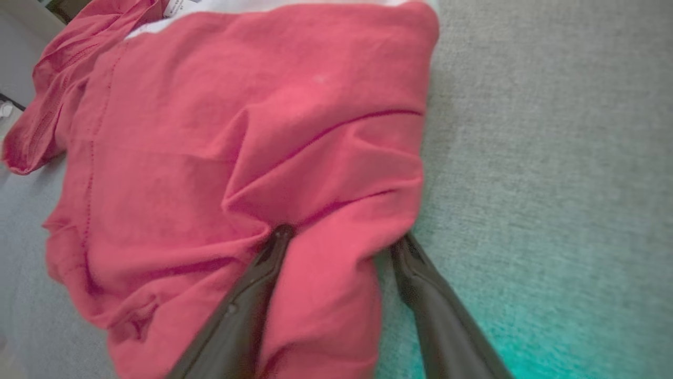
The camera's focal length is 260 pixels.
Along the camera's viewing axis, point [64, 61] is 0.221 m out.
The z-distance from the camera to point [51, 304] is 0.181 m.
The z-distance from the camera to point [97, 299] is 0.106 m.
